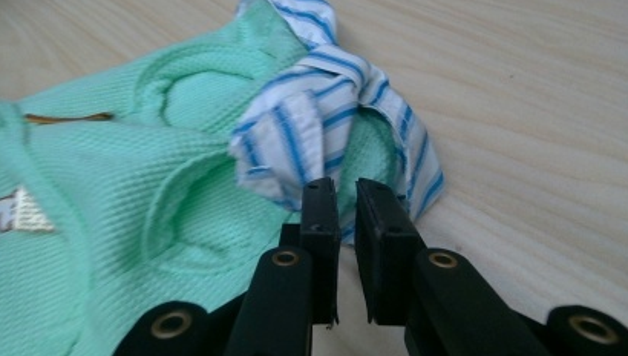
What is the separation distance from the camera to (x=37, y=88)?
7.28 inches

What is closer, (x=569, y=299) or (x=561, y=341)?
(x=561, y=341)

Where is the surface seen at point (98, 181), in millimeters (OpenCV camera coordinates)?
(-68, 1, 103)

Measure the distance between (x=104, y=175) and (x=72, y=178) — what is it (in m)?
0.037

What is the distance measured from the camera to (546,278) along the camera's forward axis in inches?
4.42

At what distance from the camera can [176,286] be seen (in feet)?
0.316

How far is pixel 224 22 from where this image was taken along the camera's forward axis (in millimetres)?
194

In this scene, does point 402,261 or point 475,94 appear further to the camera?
point 475,94

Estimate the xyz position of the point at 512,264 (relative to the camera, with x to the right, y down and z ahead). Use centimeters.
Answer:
(6.9, 3.0, 11.6)

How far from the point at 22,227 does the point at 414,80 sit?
188 mm

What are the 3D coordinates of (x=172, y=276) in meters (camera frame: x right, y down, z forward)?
(-0.042, 0.030, 0.098)

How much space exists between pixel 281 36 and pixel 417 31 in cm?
7.1

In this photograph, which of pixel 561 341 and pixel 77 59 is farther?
pixel 77 59

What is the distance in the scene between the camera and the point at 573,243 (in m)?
0.117

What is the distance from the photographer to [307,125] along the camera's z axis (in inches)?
4.09

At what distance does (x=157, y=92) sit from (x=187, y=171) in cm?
8.1

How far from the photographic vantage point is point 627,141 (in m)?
0.132

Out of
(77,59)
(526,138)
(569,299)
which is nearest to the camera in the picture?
(569,299)

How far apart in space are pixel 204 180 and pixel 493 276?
0.350ft

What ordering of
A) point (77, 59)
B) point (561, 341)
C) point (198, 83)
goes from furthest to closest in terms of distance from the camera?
1. point (77, 59)
2. point (198, 83)
3. point (561, 341)

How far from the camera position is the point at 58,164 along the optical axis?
133 mm

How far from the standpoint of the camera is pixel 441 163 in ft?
0.447

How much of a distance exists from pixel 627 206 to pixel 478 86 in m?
0.072
